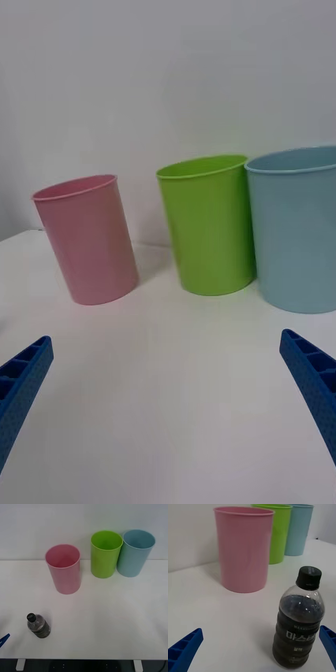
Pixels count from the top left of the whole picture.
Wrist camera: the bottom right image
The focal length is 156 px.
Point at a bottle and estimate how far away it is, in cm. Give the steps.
Position in the image: (299, 619)
Edge pixels: (277, 613), (320, 620)
Apparent size = sqrt((320 - 277)^2 + (620 - 613)^2) = 44 px
Real size: about 6.4 cm
Depth = focal length * real size / apparent size = 156 * 6.4 / 44 = 22.7 cm
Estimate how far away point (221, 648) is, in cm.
30.9
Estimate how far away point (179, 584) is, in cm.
49.8
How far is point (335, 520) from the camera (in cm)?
113.8
